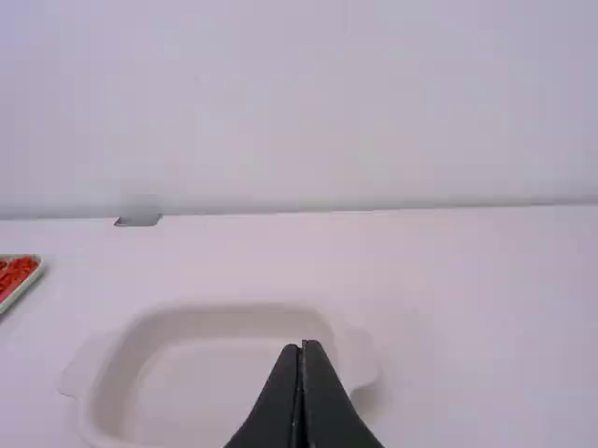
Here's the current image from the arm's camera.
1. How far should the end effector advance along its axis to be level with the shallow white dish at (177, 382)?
15.5 cm.
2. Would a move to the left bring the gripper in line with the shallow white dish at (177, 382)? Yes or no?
Yes.
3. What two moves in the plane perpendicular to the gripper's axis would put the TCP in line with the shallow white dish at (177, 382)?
Left by 10.7 cm, then down by 18.5 cm.
